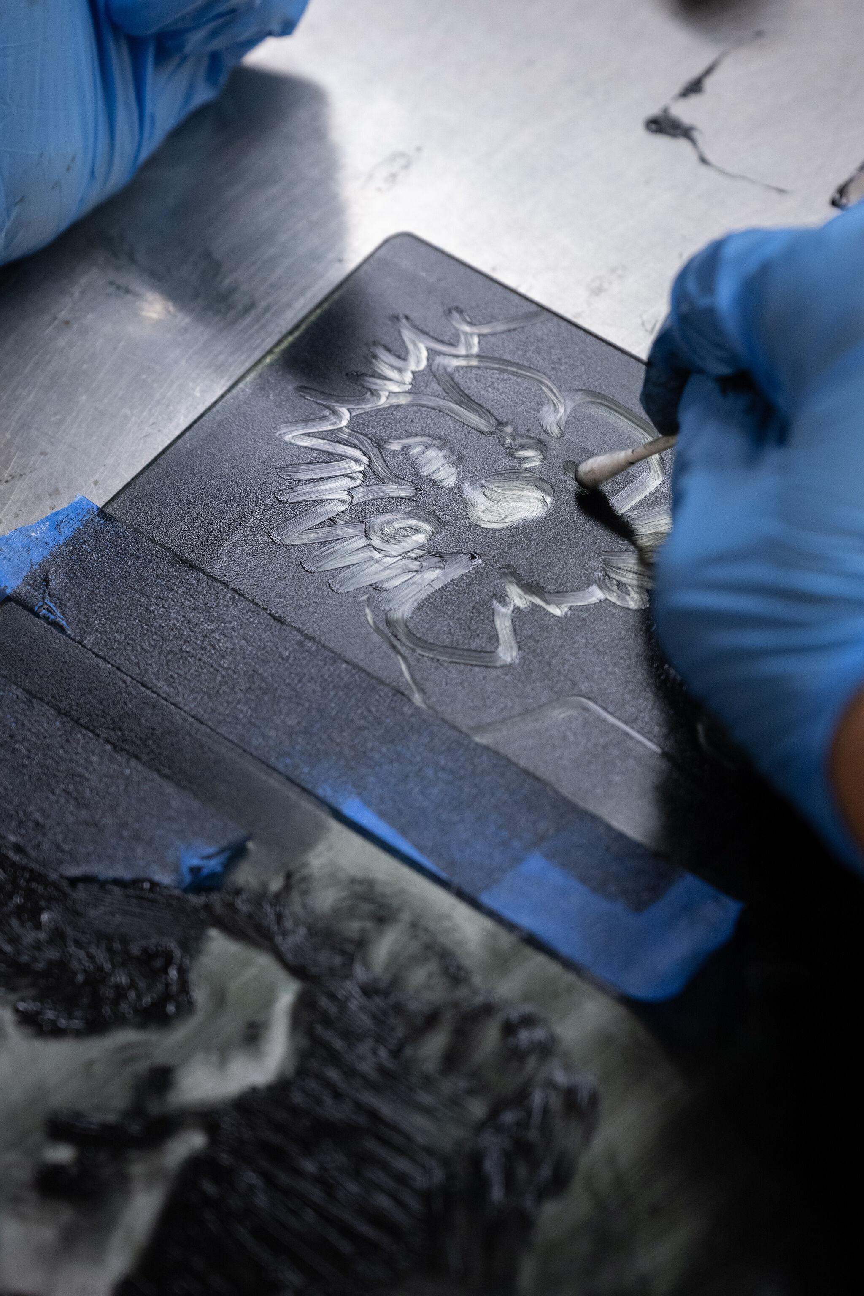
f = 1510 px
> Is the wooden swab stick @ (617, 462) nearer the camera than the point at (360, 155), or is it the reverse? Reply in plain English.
Weighing the wooden swab stick @ (617, 462) against the point at (360, 155) for camera distance, the nearer is the wooden swab stick @ (617, 462).
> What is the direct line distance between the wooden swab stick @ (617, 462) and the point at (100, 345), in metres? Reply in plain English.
The segment joining the wooden swab stick @ (617, 462) and the point at (100, 345) has a length of 0.122 metres.
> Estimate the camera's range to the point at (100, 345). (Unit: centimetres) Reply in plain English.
In this image, the depth of the point at (100, 345) is roughly 34.4 centimetres.
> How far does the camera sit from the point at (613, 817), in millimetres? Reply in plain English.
The camera sees the point at (613, 817) at a depth of 284 millimetres.
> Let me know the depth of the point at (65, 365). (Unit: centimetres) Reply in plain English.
The z-distance from the camera to the point at (65, 365) is 34.0 centimetres.
